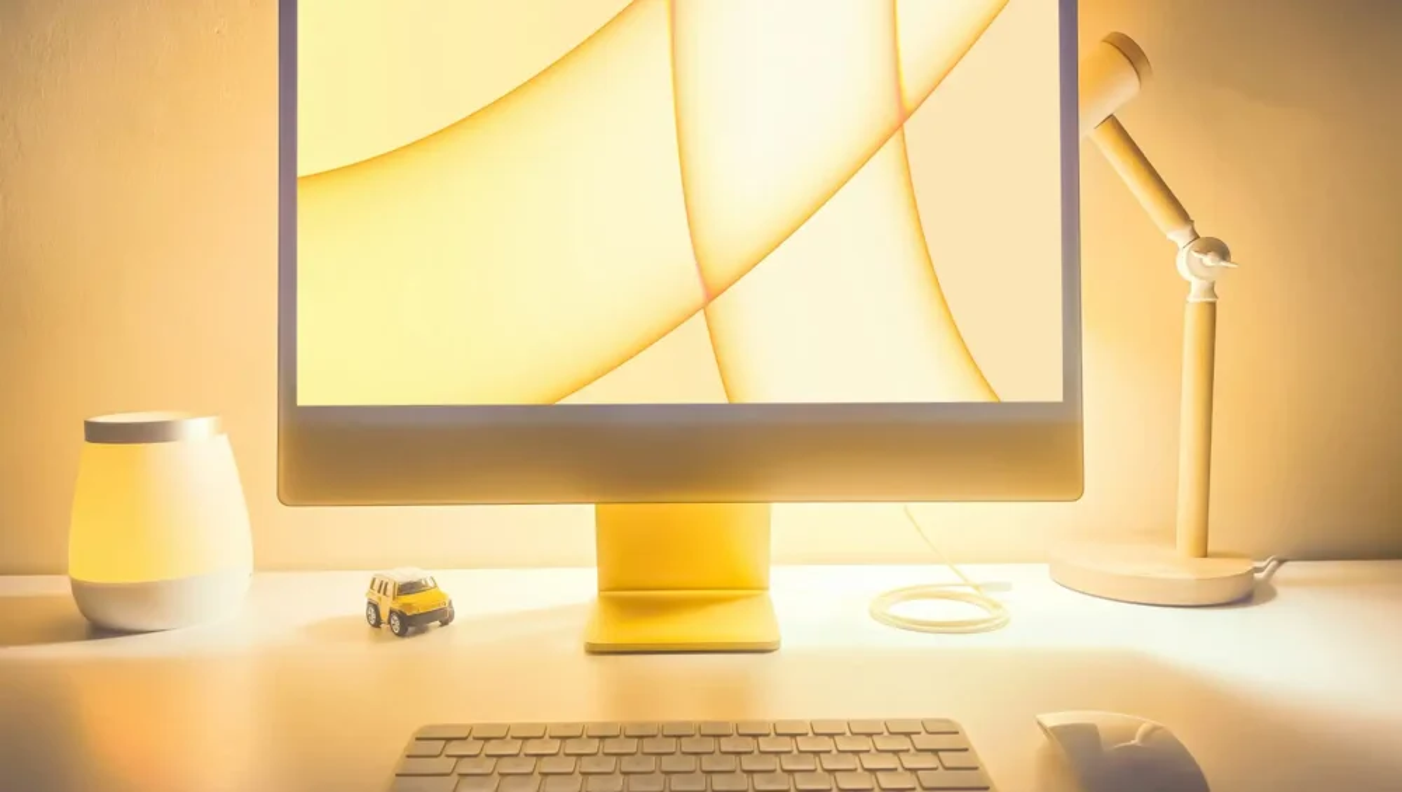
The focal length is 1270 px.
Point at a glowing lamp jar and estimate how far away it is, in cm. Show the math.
Location: (159, 524)
Edges: (153, 412), (161, 628)
Apparent span = sqrt((161 - 153)^2 + (628 - 412)^2) = 216 px
Real span ≈ 14.4 cm
Depth = focal length * real span / apparent span = 1270 * 14.4 / 216 = 84.7 cm
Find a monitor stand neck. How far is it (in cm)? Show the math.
Location: (683, 579)
Edges: (599, 581), (768, 576)
Apparent span = sqrt((768 - 599)^2 + (581 - 576)^2) = 169 px
Real span ≈ 11.7 cm
Depth = focal length * real span / apparent span = 1270 * 11.7 / 169 = 87.9 cm
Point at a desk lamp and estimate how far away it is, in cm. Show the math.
Location: (1199, 345)
Edges: (1127, 38), (1178, 602)
Apparent span = sqrt((1178 - 1127)^2 + (602 - 38)^2) = 566 px
Real span ≈ 42.0 cm
Depth = focal length * real span / apparent span = 1270 * 42.0 / 566 = 94.2 cm
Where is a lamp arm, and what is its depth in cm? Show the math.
Location: (1196, 325)
Edges: (1112, 115), (1205, 557)
Apparent span = sqrt((1205 - 1112)^2 + (557 - 115)^2) = 452 px
Real span ≈ 33.7 cm
Depth = focal length * real span / apparent span = 1270 * 33.7 / 452 = 94.7 cm
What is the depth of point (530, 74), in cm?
79.4
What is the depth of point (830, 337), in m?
0.80
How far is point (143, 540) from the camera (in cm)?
83.8
